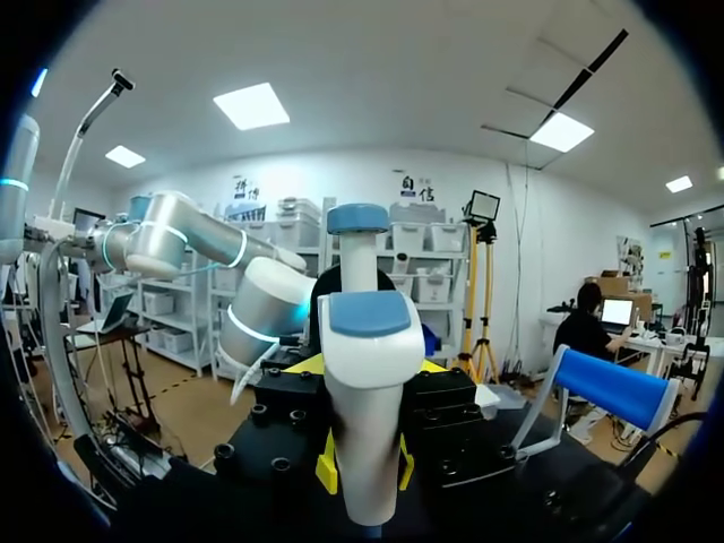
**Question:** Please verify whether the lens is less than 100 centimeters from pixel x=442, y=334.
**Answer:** Nope.

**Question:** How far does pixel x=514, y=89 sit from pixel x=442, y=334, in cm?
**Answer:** 240.8 centimeters.

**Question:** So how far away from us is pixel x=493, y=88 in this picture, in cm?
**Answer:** 130.9 centimeters.

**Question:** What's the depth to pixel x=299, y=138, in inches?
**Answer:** 91.5 inches.

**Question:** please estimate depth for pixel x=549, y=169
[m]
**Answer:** 2.313 meters.

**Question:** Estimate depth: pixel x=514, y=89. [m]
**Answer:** 1.241 meters.

